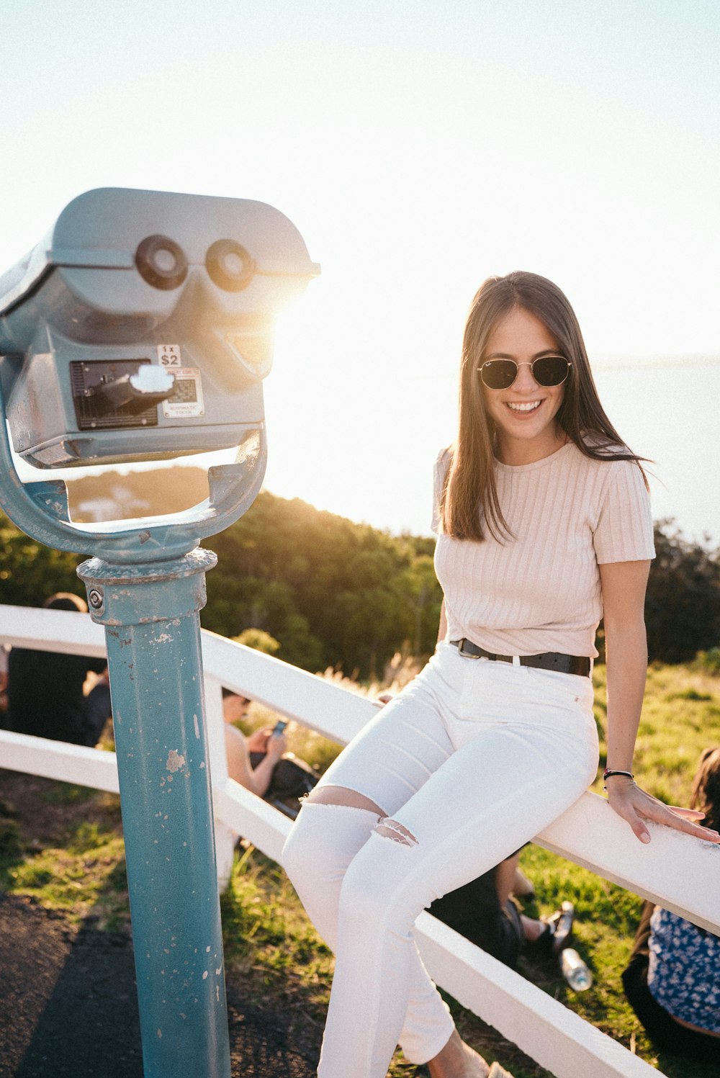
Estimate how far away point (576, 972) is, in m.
2.463
